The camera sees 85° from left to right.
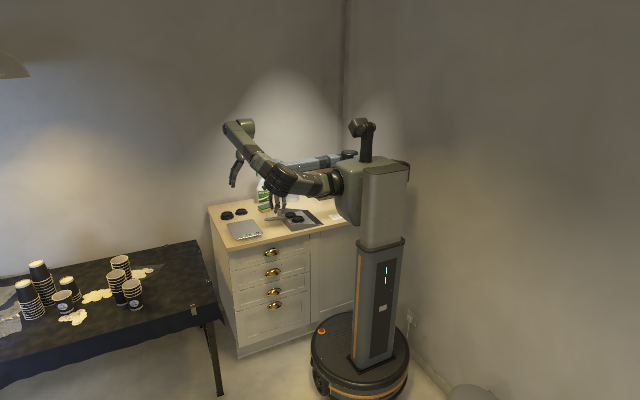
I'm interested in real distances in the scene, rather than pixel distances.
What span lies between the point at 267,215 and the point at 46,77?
1.37m

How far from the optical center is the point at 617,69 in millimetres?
1080

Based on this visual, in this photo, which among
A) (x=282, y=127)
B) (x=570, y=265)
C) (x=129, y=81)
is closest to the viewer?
(x=570, y=265)

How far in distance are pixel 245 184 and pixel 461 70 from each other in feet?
5.06

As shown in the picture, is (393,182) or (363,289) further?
(363,289)

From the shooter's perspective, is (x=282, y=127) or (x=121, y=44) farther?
(x=282, y=127)

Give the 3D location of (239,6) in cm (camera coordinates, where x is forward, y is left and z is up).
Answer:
(206.0, 47.6, 114.4)

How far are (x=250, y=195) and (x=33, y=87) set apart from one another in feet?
4.35

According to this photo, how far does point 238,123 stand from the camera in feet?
5.18

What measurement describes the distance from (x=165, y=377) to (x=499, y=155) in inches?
89.64

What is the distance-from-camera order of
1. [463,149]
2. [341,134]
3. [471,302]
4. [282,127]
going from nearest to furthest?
[463,149]
[471,302]
[282,127]
[341,134]

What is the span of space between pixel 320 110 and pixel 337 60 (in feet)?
1.19

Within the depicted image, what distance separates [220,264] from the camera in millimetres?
2314

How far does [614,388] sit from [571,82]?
1.09m

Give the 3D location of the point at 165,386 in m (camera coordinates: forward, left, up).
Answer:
(2.123, 0.941, -1.136)

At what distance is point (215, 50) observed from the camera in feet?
6.84

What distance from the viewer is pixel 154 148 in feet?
6.97

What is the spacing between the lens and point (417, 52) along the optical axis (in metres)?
1.82

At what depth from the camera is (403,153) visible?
2.06 m

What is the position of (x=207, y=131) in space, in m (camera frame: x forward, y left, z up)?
(2.228, 0.719, 0.438)

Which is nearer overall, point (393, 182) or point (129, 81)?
point (393, 182)

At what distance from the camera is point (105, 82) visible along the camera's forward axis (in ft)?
6.23

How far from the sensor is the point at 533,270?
1445 mm
